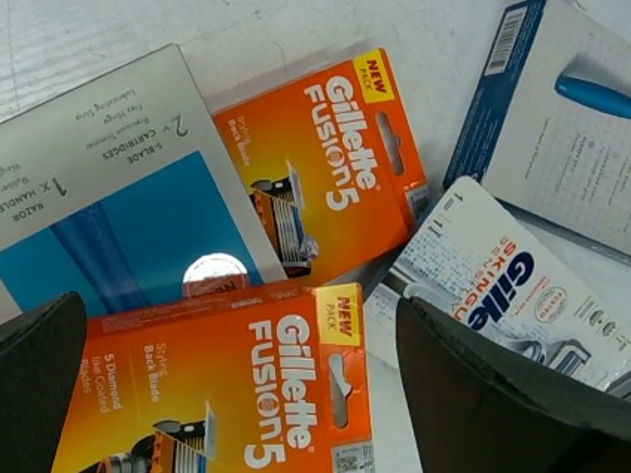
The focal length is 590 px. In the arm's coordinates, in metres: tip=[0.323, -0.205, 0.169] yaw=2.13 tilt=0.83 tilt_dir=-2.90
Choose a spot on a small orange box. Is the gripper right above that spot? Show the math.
Small orange box: pixel (322, 150)
Going straight down, the gripper lands at: (178, 256)
Gap right in the image ≈ 0.078 m
Gap up in the image ≈ 0.045 m
Image right, in the arm's axes = (cos(yaw), sin(yaw)) = (cos(2.13), sin(2.13)) = (-0.531, 0.848)
Image up, in the arm's axes = (-sin(yaw), cos(yaw)) = (-0.848, -0.531)
Move = gap right * image right + gap up * image up = 0.078 * (-0.531, 0.848) + 0.045 * (-0.848, -0.531) = (-0.080, 0.042) m
Goal = tip + move = (0.323, -0.205) + (-0.080, 0.042) = (0.243, -0.163) m
Length of the move = sqrt((-0.080)^2 + 0.042^2) = 0.090 m
Lined up (within 0.02 m)? 0.090 >= 0.02, so no
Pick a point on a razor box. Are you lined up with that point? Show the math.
Razor box: pixel (587, 136)
Going straight down, the gripper lands at: (178, 256)
Gap right in the image ≈ 0.234 m
Gap up in the image ≈ 0.058 m
Image right, in the arm's axes = (cos(yaw), sin(yaw)) = (cos(2.13), sin(2.13)) = (-0.531, 0.848)
Image up, in the arm's axes = (-sin(yaw), cos(yaw)) = (-0.848, -0.531)
Move = gap right * image right + gap up * image up = 0.234 * (-0.531, 0.848) + 0.058 * (-0.848, -0.531) = (-0.173, 0.168) m
Goal = tip + move = (0.323, -0.205) + (-0.173, 0.168) = (0.150, -0.037) m
Length of the move = sqrt((-0.173)^2 + 0.168^2) = 0.241 m
Lined up (within 0.02 m)? 0.241 >= 0.02, so no
